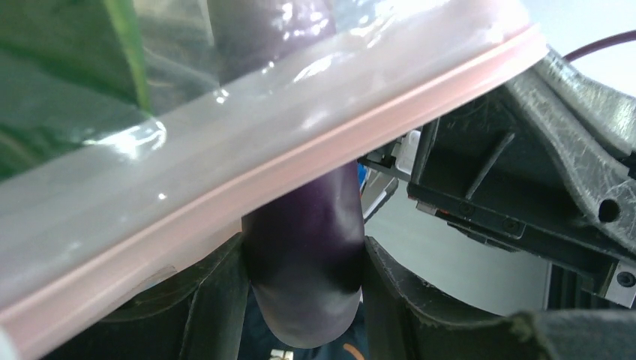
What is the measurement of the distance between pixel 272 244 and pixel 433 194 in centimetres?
7.4

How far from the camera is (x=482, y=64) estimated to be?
6.7 cm

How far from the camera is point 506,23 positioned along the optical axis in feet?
0.21

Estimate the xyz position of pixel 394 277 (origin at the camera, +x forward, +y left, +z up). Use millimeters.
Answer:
(89, -20, -26)

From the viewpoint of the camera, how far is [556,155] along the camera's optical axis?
0.283ft

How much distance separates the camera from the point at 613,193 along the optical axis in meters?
0.10

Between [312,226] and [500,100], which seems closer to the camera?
[500,100]

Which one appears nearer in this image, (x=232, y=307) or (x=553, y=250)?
(x=232, y=307)

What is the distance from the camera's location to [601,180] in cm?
9.6

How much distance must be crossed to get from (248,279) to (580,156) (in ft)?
0.39

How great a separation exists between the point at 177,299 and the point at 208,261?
29mm

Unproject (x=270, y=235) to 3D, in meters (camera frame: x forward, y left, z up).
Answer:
(0.114, 0.018, -0.019)

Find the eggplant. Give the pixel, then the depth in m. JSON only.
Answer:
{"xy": [304, 262], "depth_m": 0.117}

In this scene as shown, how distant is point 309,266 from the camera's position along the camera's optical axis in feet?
0.38

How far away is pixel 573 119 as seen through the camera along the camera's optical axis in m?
0.08

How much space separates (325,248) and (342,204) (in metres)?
0.02

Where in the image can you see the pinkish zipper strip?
[300, 161]

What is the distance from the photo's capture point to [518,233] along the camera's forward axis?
0.13m

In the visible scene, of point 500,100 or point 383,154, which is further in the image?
point 383,154
